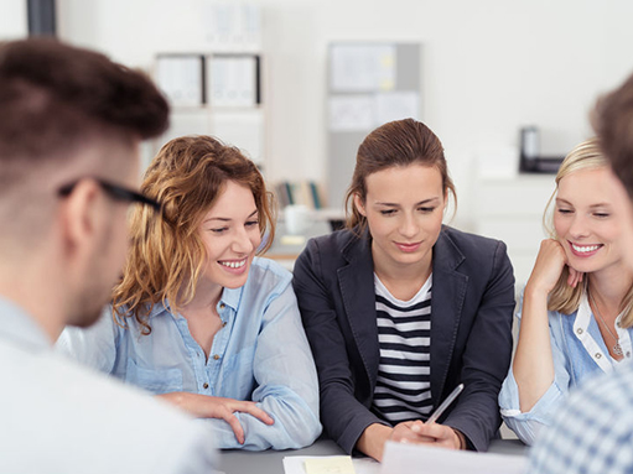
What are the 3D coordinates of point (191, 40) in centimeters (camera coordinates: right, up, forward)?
(-95, 149, 544)

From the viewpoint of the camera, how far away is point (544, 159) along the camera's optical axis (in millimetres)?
5275

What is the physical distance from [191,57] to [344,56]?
116 centimetres

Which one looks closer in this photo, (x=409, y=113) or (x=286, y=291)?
(x=286, y=291)

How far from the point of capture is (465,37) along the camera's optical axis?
5485mm

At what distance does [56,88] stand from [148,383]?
1020mm

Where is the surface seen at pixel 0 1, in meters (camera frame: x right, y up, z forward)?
(-2.37, 1.77, 5.41)

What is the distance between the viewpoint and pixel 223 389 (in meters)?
1.67

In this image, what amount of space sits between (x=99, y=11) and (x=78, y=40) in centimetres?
27

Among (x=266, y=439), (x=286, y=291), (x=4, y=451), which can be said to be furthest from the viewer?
(x=286, y=291)

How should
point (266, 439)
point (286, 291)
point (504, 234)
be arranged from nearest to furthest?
point (266, 439), point (286, 291), point (504, 234)

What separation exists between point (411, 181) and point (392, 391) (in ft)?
1.75

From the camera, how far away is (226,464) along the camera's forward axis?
1.38 meters

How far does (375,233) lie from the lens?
1.78 meters

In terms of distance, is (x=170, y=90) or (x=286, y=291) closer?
(x=286, y=291)

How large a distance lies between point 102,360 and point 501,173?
4.05 metres

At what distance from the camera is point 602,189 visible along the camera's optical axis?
1619 mm

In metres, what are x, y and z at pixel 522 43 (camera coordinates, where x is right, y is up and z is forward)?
(1.57, 1.48, 5.48)

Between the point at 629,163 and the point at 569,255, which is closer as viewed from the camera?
the point at 629,163

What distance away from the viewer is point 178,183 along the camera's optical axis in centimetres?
158

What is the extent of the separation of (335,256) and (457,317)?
34 centimetres

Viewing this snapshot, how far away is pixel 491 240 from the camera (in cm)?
188

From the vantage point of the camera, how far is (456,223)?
18.4 feet
